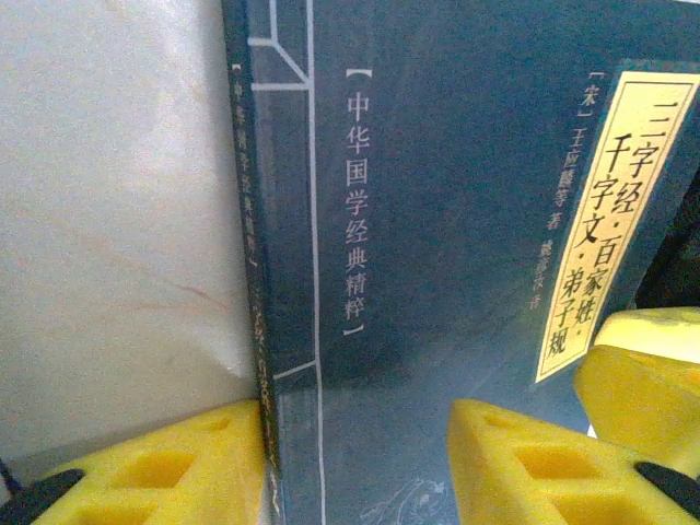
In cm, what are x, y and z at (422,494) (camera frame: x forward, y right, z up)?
(11.9, 2.0, -6.5)

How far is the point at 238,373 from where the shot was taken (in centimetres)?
8.2

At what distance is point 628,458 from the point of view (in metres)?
0.064

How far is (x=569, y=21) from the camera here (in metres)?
0.080

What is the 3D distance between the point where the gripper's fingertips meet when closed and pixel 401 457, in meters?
0.022

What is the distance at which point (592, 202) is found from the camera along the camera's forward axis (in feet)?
0.359

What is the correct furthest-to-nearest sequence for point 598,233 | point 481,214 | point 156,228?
point 598,233
point 481,214
point 156,228

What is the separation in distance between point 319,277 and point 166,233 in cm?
2.5

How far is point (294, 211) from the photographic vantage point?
0.214 feet

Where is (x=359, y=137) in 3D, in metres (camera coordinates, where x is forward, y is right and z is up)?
(0.066, 0.001, 0.019)

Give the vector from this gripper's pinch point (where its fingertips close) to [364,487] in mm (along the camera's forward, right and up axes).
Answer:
(9, 2, -19)

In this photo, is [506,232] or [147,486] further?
[506,232]

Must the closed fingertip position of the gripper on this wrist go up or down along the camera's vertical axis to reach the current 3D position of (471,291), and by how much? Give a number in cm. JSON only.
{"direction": "up", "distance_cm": 2.8}

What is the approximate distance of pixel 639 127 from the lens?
0.105 m

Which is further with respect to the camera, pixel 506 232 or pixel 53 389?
pixel 506 232

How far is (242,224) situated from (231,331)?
21mm

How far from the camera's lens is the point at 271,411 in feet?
0.266

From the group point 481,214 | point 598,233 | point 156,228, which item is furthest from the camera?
point 598,233

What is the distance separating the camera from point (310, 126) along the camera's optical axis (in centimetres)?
6.1

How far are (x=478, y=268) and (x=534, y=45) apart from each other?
0.045m

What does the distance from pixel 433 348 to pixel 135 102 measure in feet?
0.243

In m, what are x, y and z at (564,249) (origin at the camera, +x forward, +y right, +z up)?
(0.112, 0.056, 0.003)

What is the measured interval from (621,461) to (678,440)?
0.043 metres

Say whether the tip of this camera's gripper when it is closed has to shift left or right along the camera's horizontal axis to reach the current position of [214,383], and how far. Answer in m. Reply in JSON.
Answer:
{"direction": "left", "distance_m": 0.027}

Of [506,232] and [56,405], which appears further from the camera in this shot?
[506,232]

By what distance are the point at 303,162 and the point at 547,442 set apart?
0.060 m

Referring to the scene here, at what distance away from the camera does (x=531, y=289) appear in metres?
0.110
